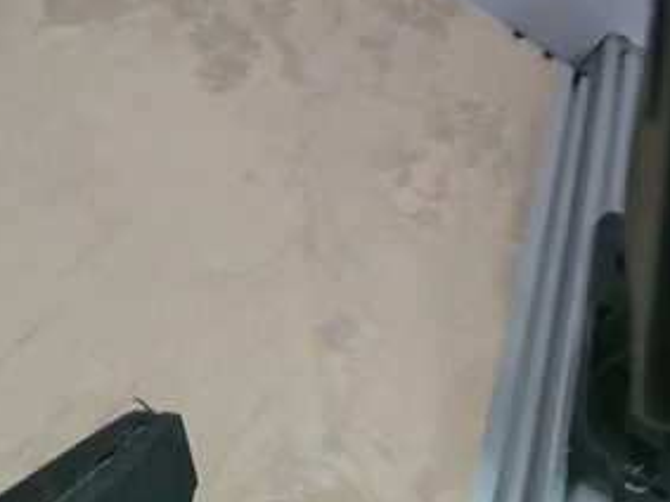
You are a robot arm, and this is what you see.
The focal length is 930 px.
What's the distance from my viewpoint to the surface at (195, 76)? 50.9 centimetres.
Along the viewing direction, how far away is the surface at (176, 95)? 49.5 centimetres.
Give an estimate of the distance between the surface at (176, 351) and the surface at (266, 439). 5.3 centimetres.
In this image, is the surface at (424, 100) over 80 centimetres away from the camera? Nope.
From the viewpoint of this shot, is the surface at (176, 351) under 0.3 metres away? Nope.
